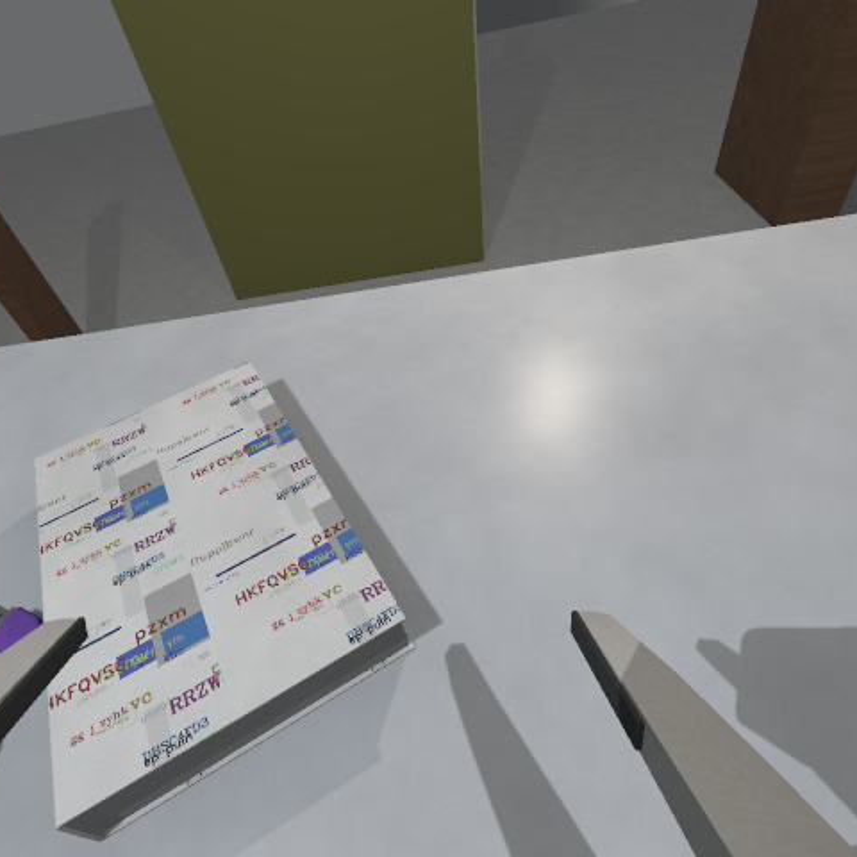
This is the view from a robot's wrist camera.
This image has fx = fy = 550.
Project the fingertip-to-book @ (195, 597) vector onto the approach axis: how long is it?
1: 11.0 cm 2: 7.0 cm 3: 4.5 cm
1
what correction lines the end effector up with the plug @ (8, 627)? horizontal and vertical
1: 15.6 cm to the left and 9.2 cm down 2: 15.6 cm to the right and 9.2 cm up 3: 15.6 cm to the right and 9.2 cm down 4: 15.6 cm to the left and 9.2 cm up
1
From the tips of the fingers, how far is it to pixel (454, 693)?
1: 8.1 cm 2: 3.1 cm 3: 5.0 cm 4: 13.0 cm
4
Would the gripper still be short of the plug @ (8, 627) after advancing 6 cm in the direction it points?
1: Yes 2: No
1
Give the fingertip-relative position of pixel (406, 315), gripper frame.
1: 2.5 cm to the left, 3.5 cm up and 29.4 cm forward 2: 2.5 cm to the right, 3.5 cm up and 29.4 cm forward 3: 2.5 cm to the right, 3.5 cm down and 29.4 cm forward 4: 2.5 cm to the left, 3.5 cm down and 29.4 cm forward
2
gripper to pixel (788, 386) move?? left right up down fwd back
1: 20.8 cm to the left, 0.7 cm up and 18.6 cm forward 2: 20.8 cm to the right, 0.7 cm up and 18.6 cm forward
2
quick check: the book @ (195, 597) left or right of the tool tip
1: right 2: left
2
